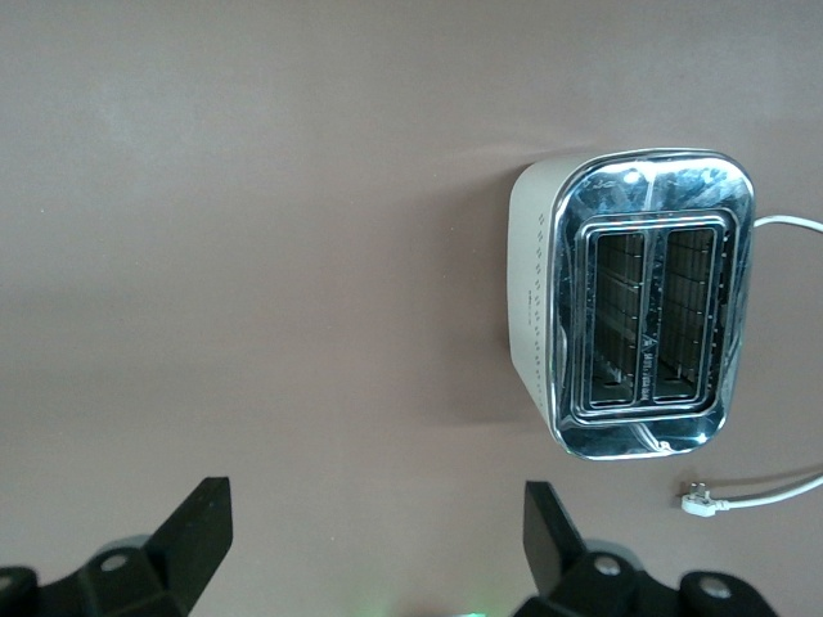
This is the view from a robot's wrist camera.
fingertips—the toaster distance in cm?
29.1 centimeters
